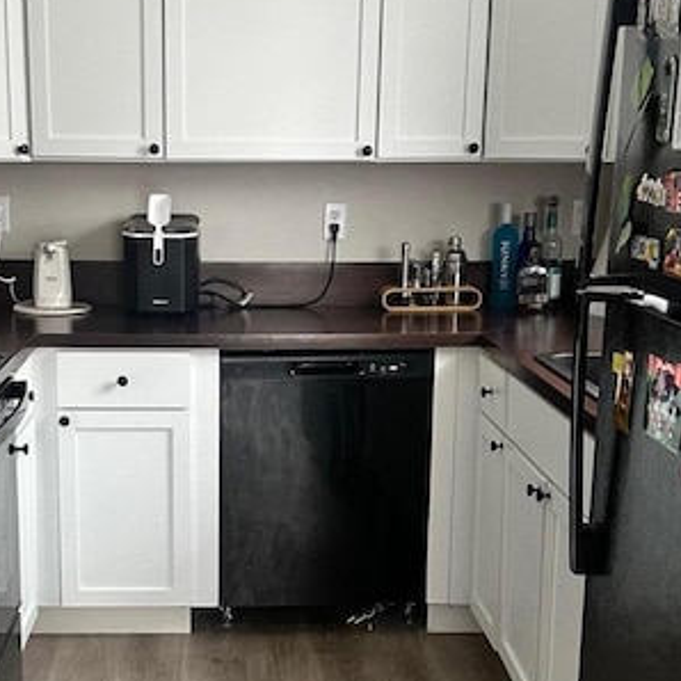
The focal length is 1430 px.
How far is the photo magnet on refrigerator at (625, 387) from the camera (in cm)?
198.4
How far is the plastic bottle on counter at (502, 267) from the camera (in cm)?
427.0
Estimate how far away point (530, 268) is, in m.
4.262
